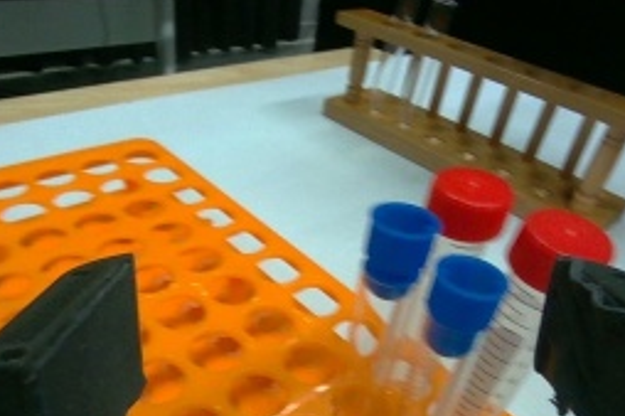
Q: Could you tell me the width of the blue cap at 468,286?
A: 13mm
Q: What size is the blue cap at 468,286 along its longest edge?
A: 23mm
